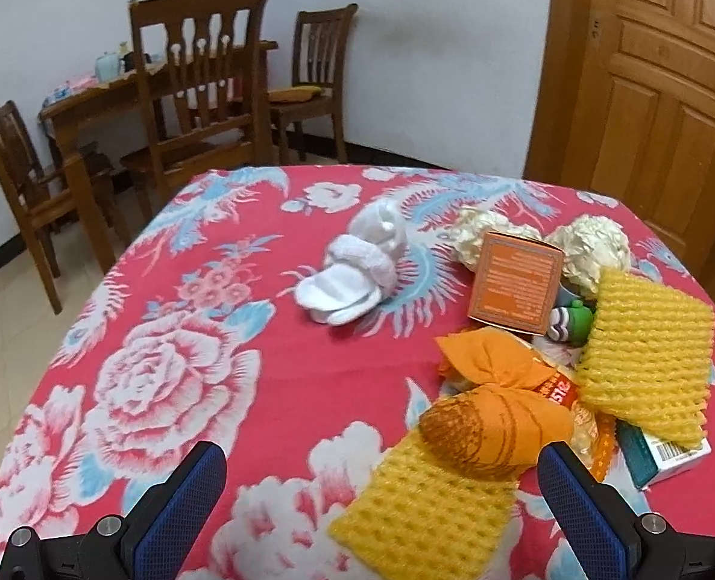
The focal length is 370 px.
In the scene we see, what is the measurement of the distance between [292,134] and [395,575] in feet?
7.622

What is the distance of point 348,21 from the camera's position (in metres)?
1.467

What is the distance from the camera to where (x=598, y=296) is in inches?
6.45

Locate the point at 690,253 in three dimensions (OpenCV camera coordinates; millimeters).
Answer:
(1396, -217, 1107)

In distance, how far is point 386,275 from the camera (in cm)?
21.7

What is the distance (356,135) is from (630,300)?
1.956 m

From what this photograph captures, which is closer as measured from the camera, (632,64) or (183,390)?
(183,390)

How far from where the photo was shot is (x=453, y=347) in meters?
0.164

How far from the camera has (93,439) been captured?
155 mm

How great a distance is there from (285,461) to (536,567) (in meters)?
0.120

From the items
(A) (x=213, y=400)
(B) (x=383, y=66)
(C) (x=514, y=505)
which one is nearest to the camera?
(C) (x=514, y=505)

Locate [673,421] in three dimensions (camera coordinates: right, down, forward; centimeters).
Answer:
(14.7, 5.6, 11.9)

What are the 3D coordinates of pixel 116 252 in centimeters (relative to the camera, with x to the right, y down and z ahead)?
(-110.9, -20.5, 145.1)

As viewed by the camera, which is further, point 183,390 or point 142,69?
point 142,69

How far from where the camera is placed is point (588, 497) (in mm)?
67

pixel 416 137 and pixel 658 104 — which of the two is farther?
pixel 416 137

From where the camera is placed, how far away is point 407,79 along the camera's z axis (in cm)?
154.3

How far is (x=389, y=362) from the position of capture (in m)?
0.198

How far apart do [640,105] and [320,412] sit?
164.2 cm

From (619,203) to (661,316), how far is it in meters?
0.360

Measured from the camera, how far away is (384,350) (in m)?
0.205

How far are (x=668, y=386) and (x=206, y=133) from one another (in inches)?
45.63

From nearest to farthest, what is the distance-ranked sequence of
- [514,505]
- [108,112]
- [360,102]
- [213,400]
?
[514,505] < [213,400] < [108,112] < [360,102]
